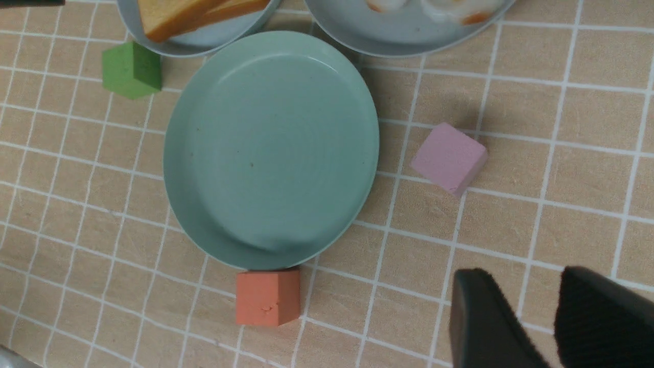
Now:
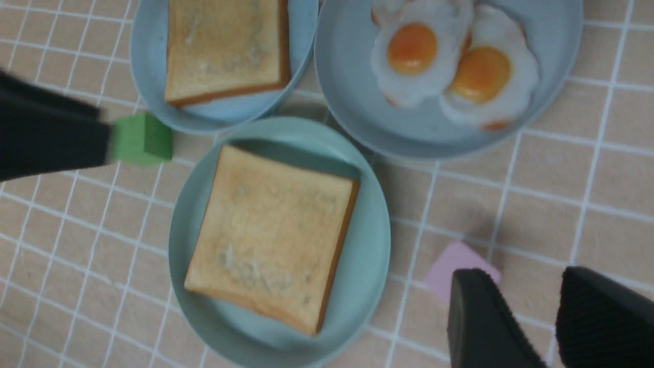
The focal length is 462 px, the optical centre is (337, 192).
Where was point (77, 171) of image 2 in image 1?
[70, 112]
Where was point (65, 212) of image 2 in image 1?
[60, 152]
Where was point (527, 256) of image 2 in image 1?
[511, 139]
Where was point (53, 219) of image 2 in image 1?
[49, 159]
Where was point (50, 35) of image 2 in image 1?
out of view
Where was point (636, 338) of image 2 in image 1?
on the gripper
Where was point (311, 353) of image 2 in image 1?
[304, 250]
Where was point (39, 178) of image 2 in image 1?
[32, 123]
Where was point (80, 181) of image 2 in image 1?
[74, 121]
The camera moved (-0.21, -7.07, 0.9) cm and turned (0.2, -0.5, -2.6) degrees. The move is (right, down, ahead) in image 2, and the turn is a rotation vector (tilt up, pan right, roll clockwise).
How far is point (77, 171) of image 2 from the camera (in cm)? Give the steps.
In image 1: (70, 112)
Lens distortion: small
Without the rotation = (70, 112) rotated by (-0.2, 0.5, 2.6) degrees = (79, 102)
Shift in y = 102 - 171 = -69 px
Pixels from centre = 102 - 192 = -90 px
Depth = (focal length × move down - pixels from centre × move ahead) / shift = (462 × (-7.07) - (-90) × 0.9) / (-69) = (-3266.34 - (-81)) / (-69) = -3185.34 / (-69) = 46.2 cm
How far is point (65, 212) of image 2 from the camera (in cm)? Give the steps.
In image 1: (60, 152)
Lens distortion: small
Without the rotation = (60, 152) rotated by (-0.2, 0.5, 2.6) degrees = (68, 141)
Shift in y = 141 - 212 = -71 px
Pixels from centre = 141 - 192 = -51 px
Depth = (focal length × move down - pixels from centre × move ahead) / shift = (462 × (-7.07) - (-51) × 0.9) / (-71) = (-3266.34 - (-45.9)) / (-71) = -3220.44 / (-71) = 45.4 cm
